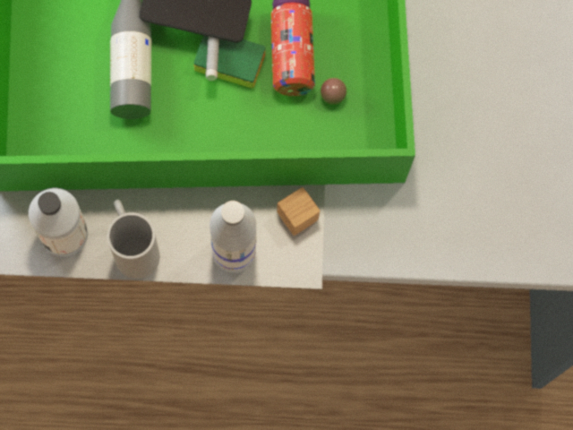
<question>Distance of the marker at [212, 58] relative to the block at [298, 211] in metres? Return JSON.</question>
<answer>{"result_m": 0.26}</answer>
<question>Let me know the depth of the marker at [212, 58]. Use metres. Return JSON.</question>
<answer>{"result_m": 1.86}</answer>
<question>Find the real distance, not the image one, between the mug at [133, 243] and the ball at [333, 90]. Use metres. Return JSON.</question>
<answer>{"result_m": 0.37}</answer>
